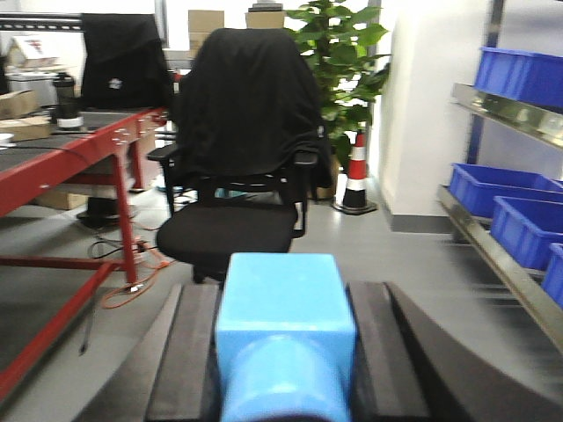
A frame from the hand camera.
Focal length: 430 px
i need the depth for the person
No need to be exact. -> No person in view
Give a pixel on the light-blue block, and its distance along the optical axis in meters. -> (x=283, y=294), 0.1 m
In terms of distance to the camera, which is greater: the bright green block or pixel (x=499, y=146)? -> Bright green block not found
